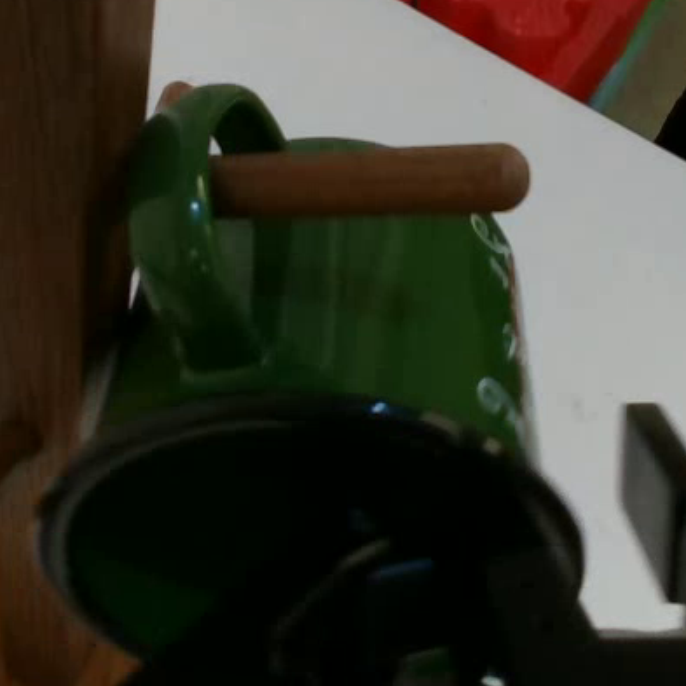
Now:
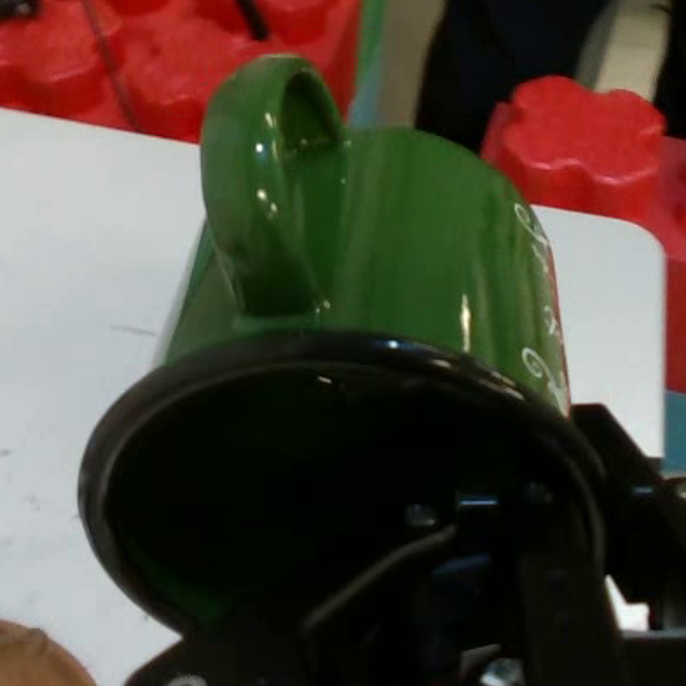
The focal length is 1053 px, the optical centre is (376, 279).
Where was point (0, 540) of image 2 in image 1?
hidden
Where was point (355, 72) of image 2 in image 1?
[631, 34]
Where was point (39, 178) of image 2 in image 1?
[319, 30]
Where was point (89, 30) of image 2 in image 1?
out of view
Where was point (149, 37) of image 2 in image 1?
out of view
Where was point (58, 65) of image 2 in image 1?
out of view
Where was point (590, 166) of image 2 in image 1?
out of view
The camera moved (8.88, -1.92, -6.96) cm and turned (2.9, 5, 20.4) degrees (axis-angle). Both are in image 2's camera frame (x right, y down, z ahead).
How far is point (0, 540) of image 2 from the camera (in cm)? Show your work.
In image 1: hidden, so can't triangulate
Depth ~ 51.3 cm
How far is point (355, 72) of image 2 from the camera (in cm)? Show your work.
In image 1: (631, 34)
Lens distortion: small
With the camera's turn undone = (631, 34) rotated by (-2.9, -5, -20.4) degrees = (446, 36)
Parallax in x = 446 - 355 = 91 px
Pixels from centre = 446 - 376 = 70 px
Depth = (focal length * move right - pixels from centre * move ahead) / parallax = (1053 * 8.88 - 70 * (-6.96)) / 91 = (9350.64 - (-487.2)) / 91 = 9837.84 / 91 = 108.1 cm
